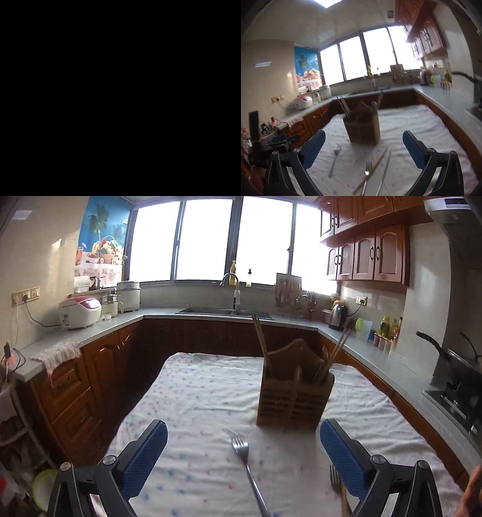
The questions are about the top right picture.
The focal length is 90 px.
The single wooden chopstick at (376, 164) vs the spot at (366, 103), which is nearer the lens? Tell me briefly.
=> I'd say the single wooden chopstick at (376, 164).
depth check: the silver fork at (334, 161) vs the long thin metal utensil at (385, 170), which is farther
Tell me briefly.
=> The silver fork, by depth.
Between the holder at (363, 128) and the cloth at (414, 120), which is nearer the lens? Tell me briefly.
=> It looks like the holder is nearer.
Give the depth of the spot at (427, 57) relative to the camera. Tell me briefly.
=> Approximately 136.4 cm.
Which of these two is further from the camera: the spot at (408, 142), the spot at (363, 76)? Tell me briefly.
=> the spot at (363, 76)
